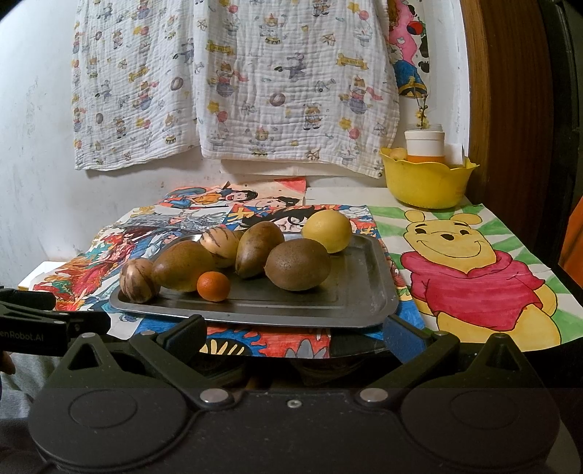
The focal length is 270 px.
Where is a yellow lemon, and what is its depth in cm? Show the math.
Pixel: (327, 230)
Endpoints: (309, 217), (349, 242)
Span in the image = sqrt((349 - 309)^2 + (242 - 217)^2) = 47 px
Real span: about 5.9 cm
Depth = focal length * real span / span in the image = 270 * 5.9 / 47 = 33.9 cm
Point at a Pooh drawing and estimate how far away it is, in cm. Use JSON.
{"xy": [474, 277], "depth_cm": 28.1}
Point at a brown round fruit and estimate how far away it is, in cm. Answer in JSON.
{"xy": [298, 264], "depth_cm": 25.6}
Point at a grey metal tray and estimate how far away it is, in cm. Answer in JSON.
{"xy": [368, 292], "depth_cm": 26.2}
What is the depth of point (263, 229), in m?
0.307
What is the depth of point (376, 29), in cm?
42.0
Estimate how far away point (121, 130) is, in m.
0.616
